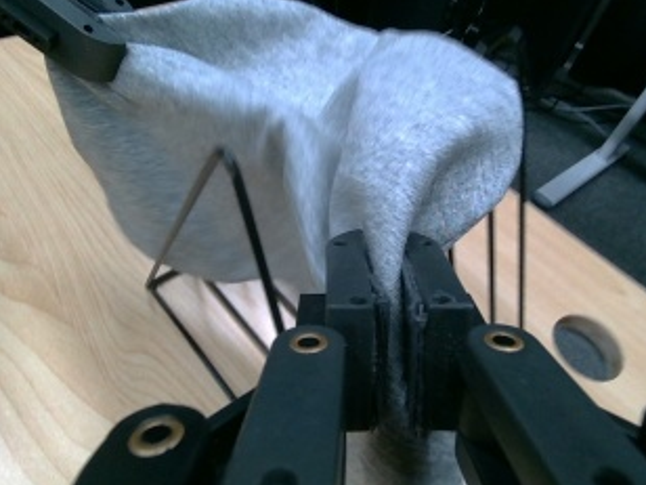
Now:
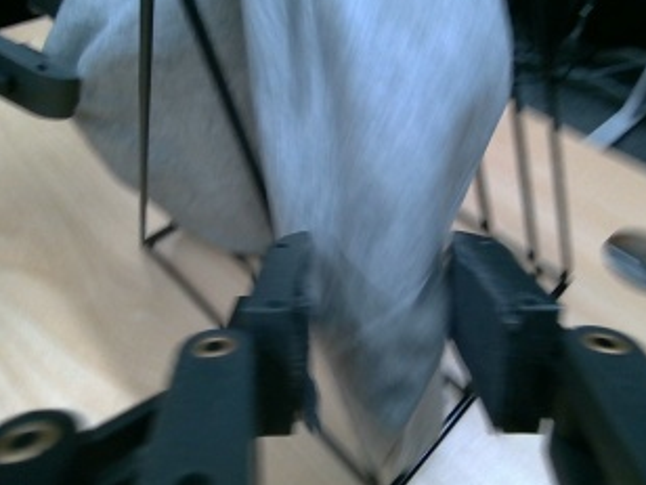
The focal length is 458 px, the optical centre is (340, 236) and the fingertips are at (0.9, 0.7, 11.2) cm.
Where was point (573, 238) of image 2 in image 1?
[529, 313]
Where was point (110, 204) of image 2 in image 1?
[116, 242]
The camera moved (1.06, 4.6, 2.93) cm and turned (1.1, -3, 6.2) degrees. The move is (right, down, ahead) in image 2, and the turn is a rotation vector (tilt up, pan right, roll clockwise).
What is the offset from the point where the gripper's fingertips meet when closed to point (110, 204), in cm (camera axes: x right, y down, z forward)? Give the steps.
In image 1: (116, 242)
Lens distortion: small
Without the rotation = (116, 242) rotated by (-1.1, 3, -6.2) degrees = (147, 273)
Shift in y = 273 − 204 = 69 px
Pixels from centre = 273 − 236 = 37 px
Depth = (focal length × move down − pixels from centre × move ahead) / shift = (458 × 4.6 − 37 × 2.93) / 69 = (2106.8 − 108.41) / 69 = 1998.39 / 69 = 29.0 cm
Right of the camera = (x − centre x) × depth / focal length = (110 − 340) × 29.0 / 458 = -14.6 cm
Down from the camera = (y − centre y) × depth / focal length = (204 − 236) × 29.0 / 458 = -2.0 cm
From the fingertips = (right, down, depth) − fingertips = (-14.6, -2.0, 29.0) − (0.9, 0.7, 11.2) = (-15.5, -2.7, 17.8) cm
Between the fingers? no
